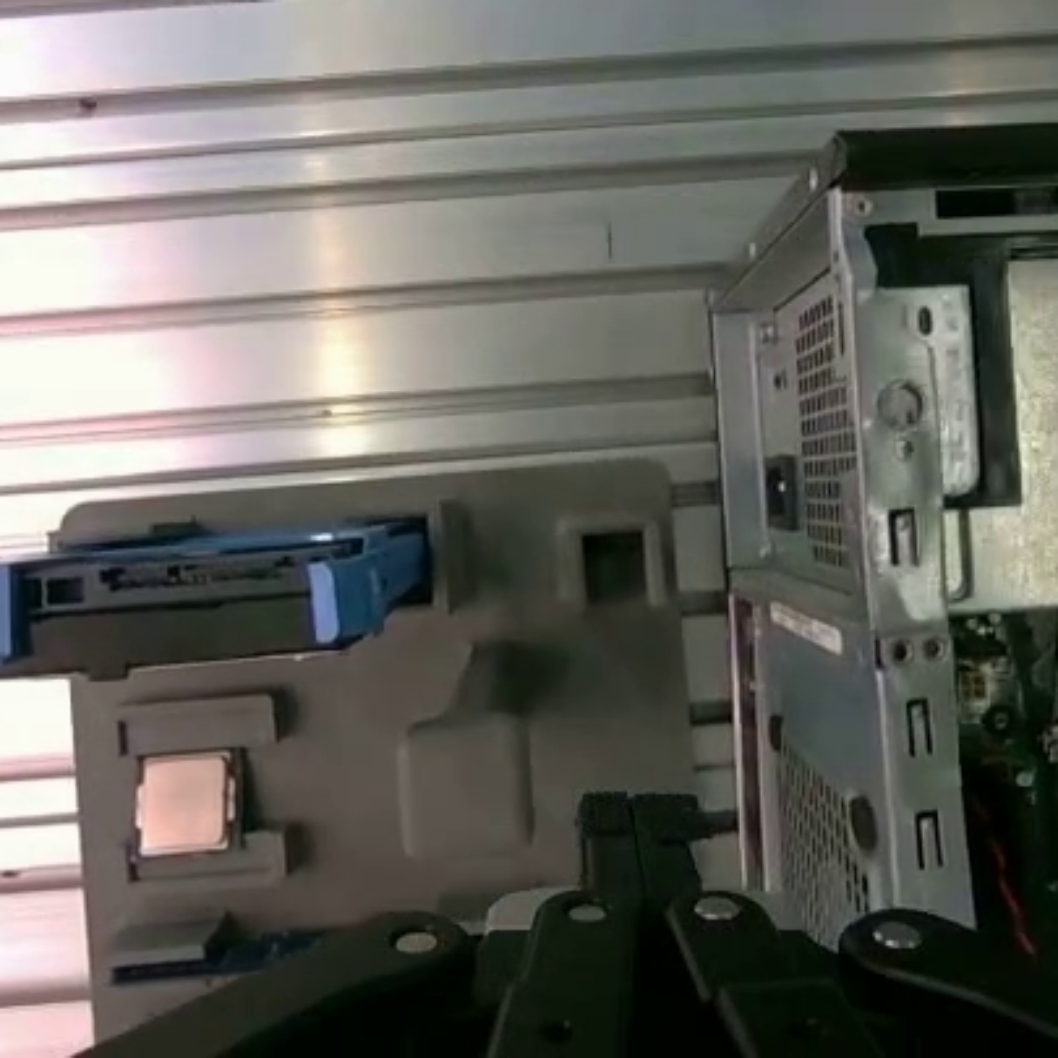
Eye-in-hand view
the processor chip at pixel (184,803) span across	1.3 in
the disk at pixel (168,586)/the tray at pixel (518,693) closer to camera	the disk
